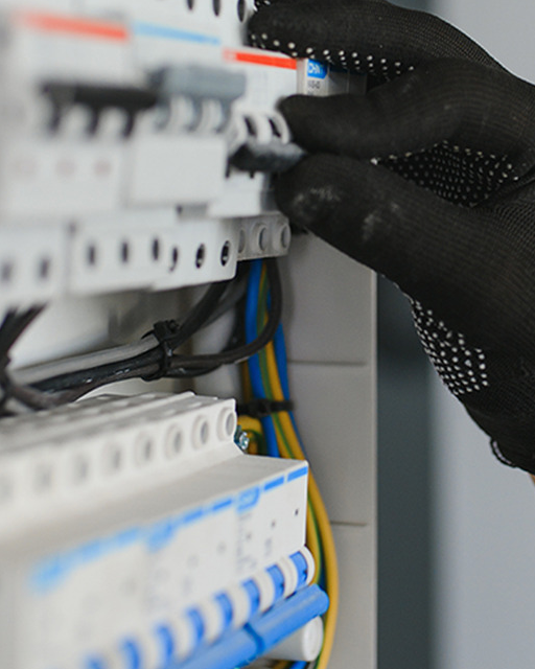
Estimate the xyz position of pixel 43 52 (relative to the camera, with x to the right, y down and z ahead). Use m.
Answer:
(-0.07, -0.08, 0.36)

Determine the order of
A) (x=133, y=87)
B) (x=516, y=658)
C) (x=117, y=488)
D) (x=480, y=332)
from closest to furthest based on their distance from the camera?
1. (x=133, y=87)
2. (x=117, y=488)
3. (x=480, y=332)
4. (x=516, y=658)

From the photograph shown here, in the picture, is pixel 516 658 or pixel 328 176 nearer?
pixel 328 176

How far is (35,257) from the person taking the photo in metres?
0.40

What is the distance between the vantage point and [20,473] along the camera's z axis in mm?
419

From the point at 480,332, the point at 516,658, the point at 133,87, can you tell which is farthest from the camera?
the point at 516,658

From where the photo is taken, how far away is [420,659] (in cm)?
197

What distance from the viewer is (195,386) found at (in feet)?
2.19

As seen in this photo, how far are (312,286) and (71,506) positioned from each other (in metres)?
0.25

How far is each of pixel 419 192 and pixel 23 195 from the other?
0.20 m

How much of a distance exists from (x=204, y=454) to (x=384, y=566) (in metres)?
1.45

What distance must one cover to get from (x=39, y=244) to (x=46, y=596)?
11 cm

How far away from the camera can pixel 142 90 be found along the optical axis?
396 mm

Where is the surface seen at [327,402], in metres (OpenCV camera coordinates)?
(0.03, 0.04, 0.66)

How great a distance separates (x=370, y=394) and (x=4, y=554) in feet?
0.96

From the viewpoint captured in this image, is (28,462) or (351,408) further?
(351,408)

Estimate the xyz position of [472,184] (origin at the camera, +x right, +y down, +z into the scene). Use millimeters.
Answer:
(106, -78, 611)

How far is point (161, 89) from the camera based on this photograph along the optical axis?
1.33 feet

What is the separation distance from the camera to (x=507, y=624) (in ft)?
6.15

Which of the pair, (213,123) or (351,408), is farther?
(351,408)

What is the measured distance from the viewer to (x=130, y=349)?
610 millimetres

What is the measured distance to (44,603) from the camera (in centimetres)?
37

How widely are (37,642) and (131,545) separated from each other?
0.16ft
